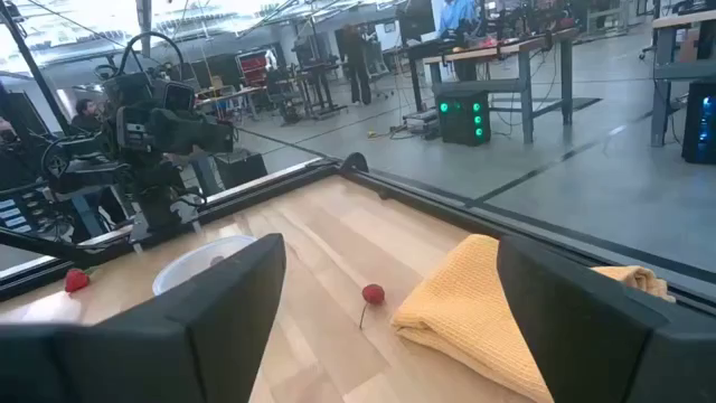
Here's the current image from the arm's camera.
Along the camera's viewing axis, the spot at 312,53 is 493.8 centimetres out.
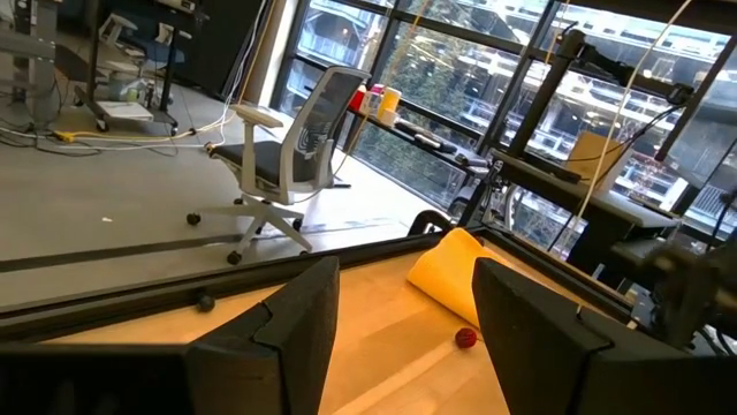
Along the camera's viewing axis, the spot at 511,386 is 8.3 centimetres out.
